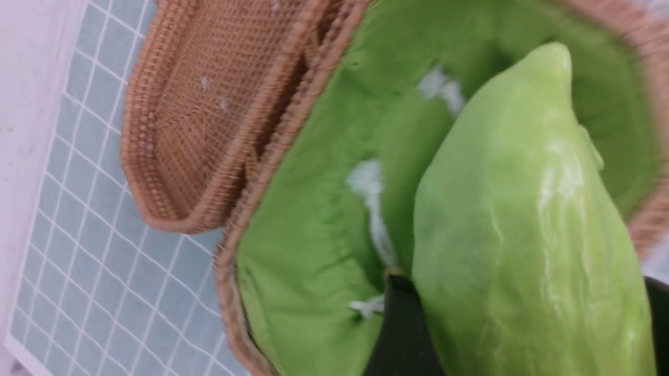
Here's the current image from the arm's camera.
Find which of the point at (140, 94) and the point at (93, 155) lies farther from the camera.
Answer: The point at (93, 155)
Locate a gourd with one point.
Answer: (522, 235)
